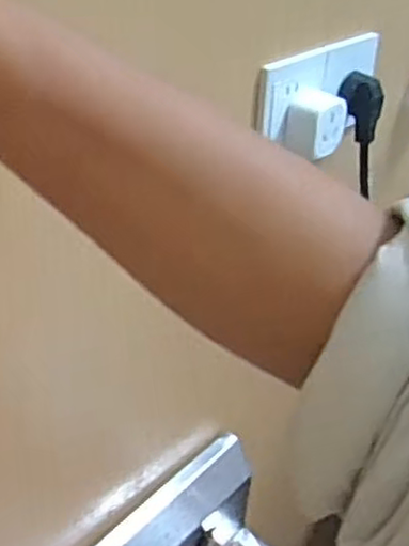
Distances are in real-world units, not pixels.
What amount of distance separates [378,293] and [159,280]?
0.247 ft

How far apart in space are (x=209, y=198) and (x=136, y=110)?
35 mm

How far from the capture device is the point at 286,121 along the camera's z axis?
0.58 metres

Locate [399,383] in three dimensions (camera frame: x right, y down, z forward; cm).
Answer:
(5.4, 3.0, 20.4)

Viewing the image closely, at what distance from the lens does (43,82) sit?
20.5cm

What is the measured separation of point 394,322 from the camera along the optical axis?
0.657ft

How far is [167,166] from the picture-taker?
0.717ft

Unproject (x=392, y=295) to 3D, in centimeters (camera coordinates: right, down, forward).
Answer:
(5.3, 0.6, 20.3)

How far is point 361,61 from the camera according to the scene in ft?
2.13

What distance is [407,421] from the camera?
207 mm

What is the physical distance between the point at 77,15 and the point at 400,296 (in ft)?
0.93

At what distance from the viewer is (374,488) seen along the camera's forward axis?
0.22 metres

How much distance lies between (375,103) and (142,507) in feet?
1.34

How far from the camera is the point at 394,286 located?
0.667ft

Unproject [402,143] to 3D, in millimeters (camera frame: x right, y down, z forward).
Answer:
(227, -148, 809)

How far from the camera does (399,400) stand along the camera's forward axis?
0.21 meters

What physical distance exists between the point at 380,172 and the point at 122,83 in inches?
23.95

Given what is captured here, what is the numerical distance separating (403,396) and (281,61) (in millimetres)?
407
